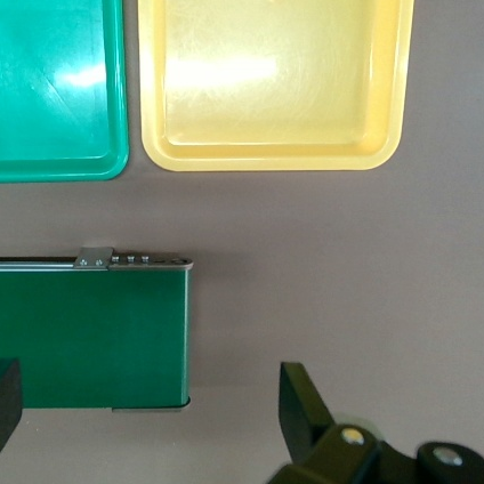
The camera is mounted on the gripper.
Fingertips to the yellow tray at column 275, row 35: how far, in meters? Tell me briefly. 0.390 meters, roughly.
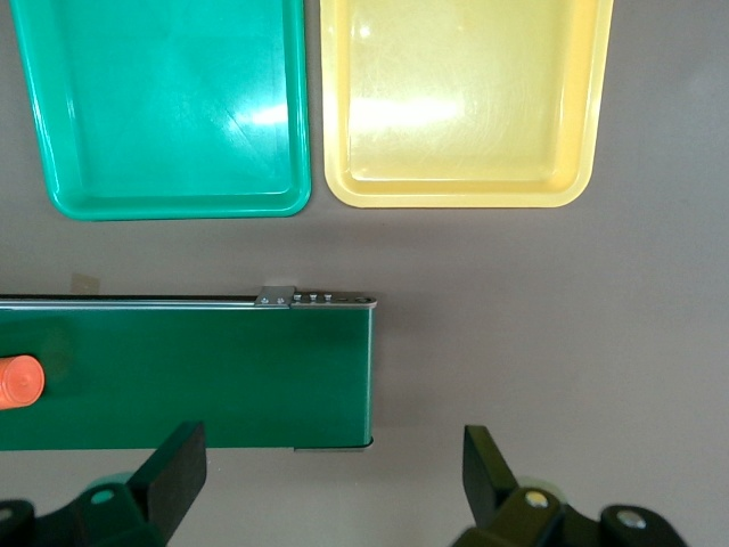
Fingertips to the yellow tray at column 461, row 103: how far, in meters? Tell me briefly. 0.377 meters, roughly.
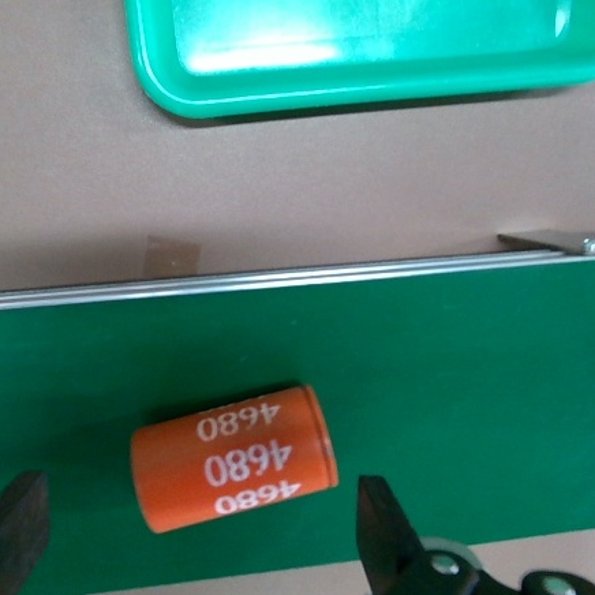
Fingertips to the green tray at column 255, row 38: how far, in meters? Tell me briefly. 0.221 meters, roughly.
